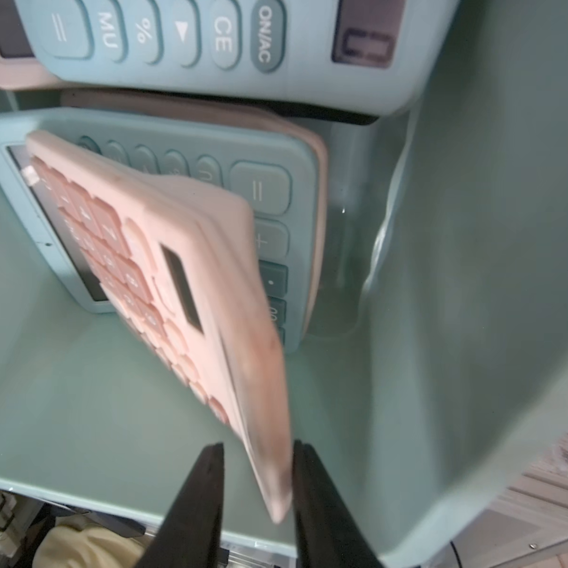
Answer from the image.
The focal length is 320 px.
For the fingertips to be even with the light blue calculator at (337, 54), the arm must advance 4.5cm.
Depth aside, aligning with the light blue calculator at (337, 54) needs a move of 2.1cm to the right and 10.1cm up.
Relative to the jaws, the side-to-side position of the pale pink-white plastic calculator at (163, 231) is 2.6cm to the left.
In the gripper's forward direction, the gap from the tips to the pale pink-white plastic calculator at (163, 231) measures 1.5cm.
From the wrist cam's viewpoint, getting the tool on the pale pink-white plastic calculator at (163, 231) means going up.
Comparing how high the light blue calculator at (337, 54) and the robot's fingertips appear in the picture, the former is higher.
